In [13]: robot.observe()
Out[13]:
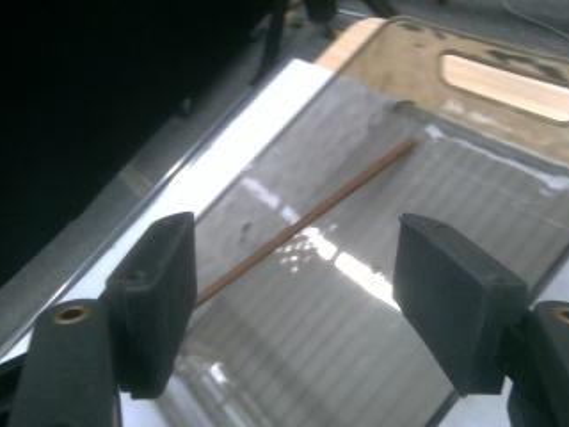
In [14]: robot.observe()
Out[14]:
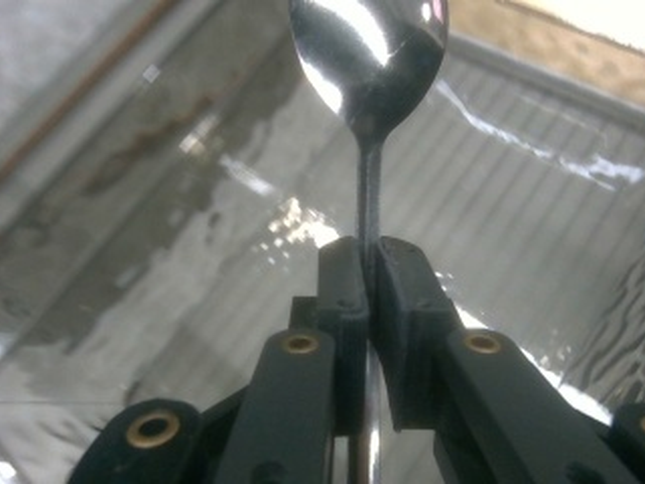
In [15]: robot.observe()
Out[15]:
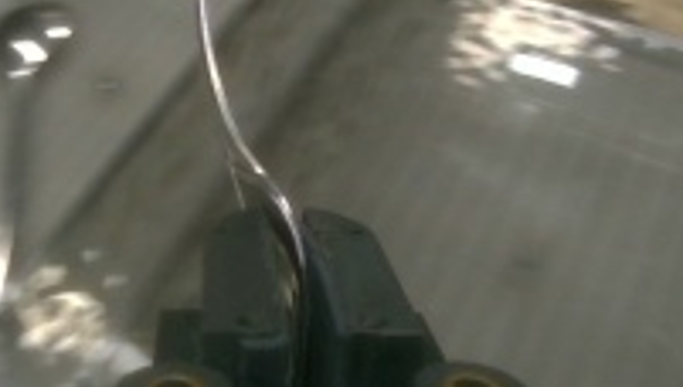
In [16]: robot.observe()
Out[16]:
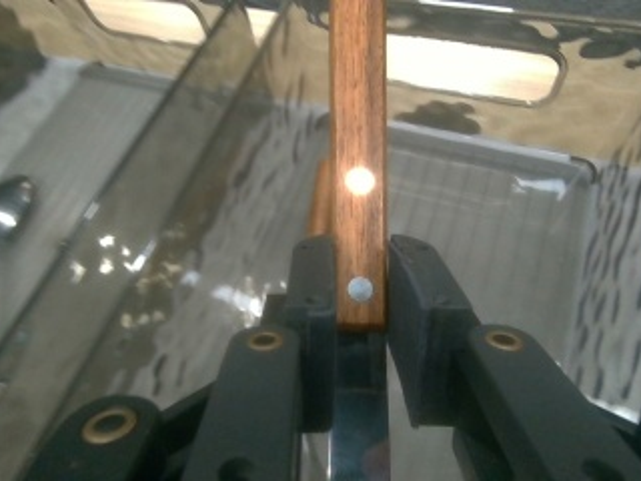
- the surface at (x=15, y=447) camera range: 0.148 m
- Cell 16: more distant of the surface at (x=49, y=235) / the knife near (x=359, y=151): the surface at (x=49, y=235)
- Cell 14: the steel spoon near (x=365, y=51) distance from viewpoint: 0.095 m
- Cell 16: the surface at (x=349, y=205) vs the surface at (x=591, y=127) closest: the surface at (x=349, y=205)
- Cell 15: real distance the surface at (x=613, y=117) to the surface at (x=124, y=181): 0.191 m
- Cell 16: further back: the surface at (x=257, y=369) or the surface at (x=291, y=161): the surface at (x=291, y=161)
